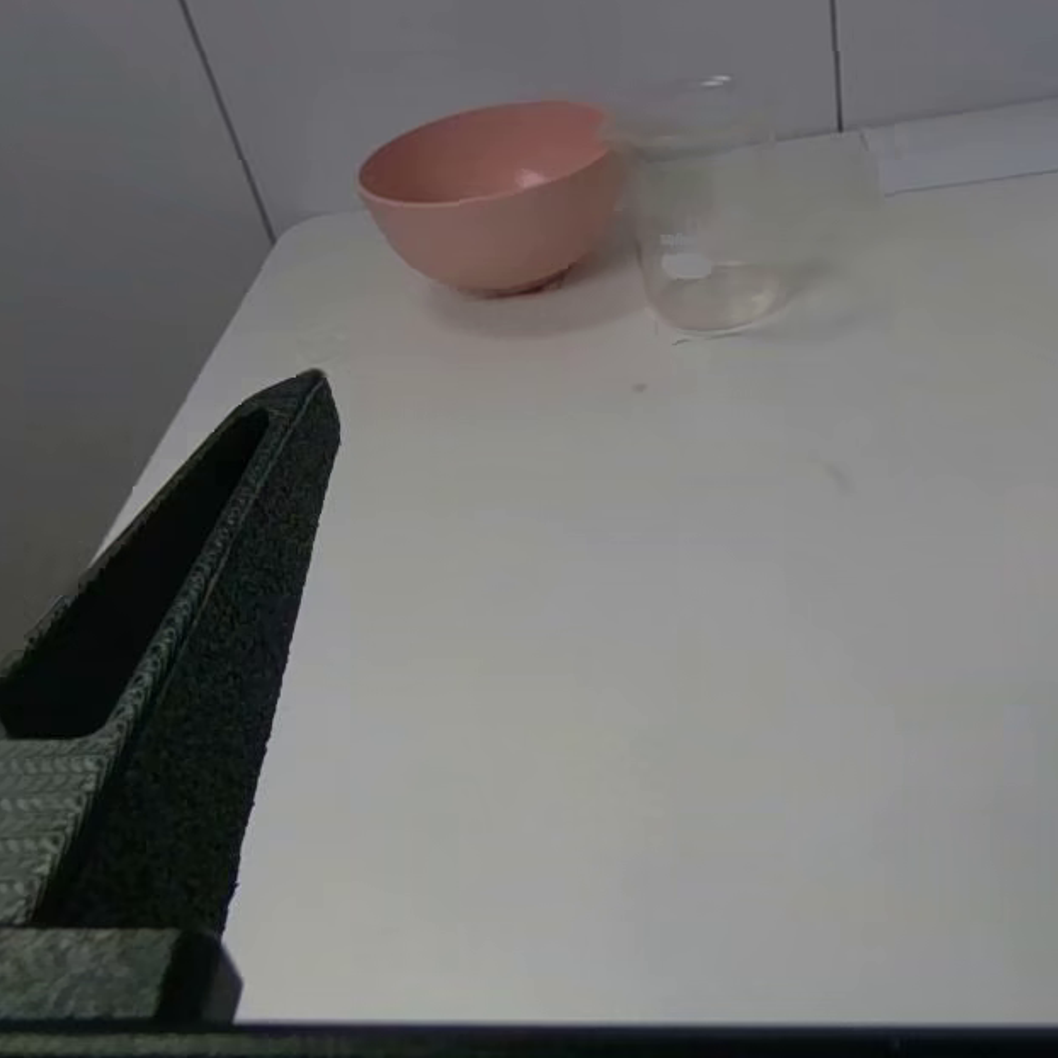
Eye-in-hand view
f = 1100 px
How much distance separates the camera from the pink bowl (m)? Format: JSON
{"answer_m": 0.551}
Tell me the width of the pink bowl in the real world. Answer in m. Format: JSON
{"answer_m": 0.126}
